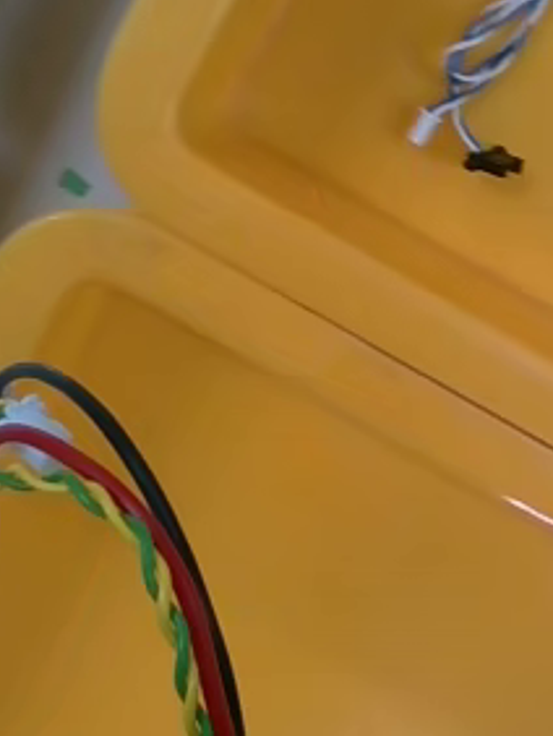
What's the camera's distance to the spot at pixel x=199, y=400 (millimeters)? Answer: About 281 millimeters.
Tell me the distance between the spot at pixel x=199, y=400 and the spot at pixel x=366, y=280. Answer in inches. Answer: About 3 inches.
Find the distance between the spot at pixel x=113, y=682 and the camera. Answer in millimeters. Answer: About 304 millimeters.
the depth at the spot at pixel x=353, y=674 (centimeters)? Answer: About 30 centimeters.
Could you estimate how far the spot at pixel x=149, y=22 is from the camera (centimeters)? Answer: About 19 centimeters.
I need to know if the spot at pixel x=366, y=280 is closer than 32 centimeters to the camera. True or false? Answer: True.
